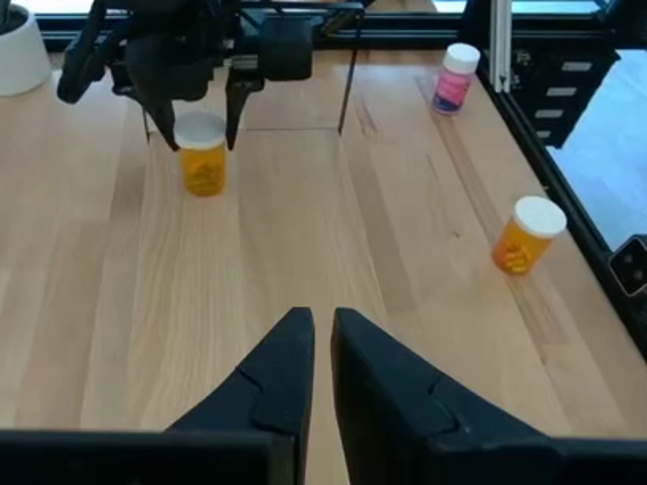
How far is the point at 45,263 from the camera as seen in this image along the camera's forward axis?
0.46 metres

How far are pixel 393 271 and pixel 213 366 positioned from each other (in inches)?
8.15

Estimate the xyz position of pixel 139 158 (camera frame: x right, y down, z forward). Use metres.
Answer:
(-0.207, -0.094, 0.561)

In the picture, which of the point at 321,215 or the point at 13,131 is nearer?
the point at 321,215

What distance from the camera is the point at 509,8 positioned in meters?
0.73

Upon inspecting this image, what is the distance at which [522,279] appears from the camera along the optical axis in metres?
0.52

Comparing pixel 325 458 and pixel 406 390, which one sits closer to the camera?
pixel 406 390

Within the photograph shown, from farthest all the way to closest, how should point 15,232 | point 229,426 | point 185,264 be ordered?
point 15,232 → point 185,264 → point 229,426

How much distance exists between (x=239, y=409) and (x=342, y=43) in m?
0.76

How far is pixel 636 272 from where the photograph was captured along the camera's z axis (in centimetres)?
49.0

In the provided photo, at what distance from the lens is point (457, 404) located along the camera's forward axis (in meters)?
0.07

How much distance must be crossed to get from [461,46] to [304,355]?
0.64m

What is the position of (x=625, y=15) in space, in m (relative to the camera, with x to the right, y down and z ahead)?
(0.434, -0.329, 0.779)

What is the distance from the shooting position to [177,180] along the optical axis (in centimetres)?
48.3

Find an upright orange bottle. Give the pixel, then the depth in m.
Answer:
[204, 166], 0.442 m

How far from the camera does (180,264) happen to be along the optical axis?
42.2 cm

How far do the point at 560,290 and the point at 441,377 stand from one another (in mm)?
486

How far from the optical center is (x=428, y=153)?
0.62 meters
